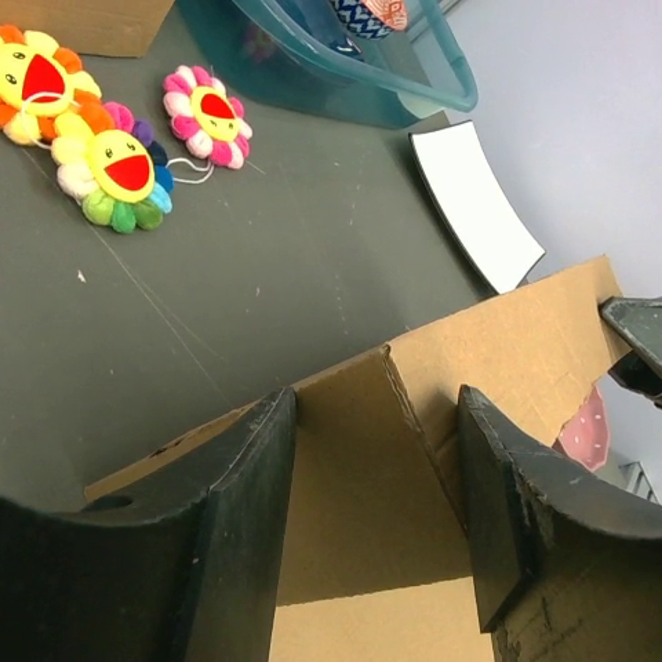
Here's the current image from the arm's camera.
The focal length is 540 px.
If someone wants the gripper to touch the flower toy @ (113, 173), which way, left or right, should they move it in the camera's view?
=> left
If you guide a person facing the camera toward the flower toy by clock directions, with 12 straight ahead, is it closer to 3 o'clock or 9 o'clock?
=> 3 o'clock
